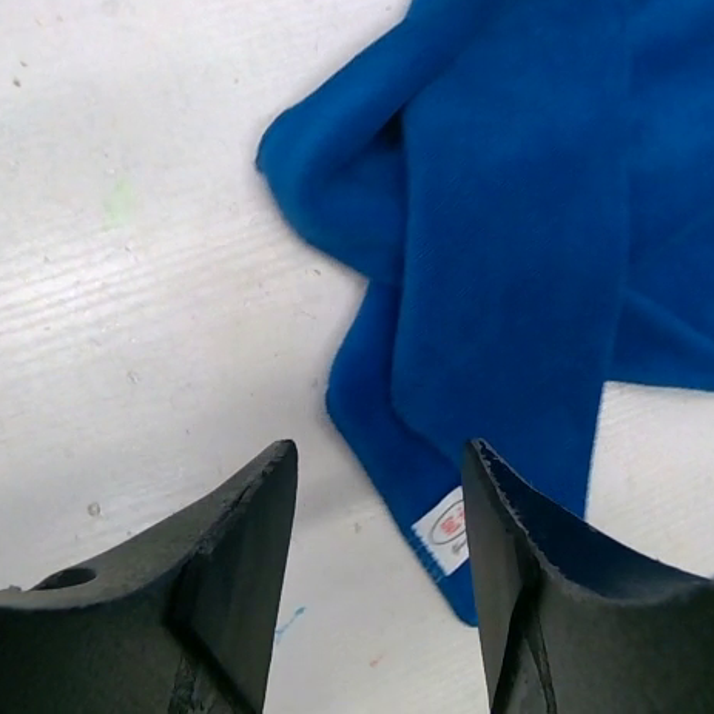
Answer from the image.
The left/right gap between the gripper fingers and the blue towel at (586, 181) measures 73 millimeters to the right.
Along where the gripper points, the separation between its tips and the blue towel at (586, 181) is 114 millimeters.
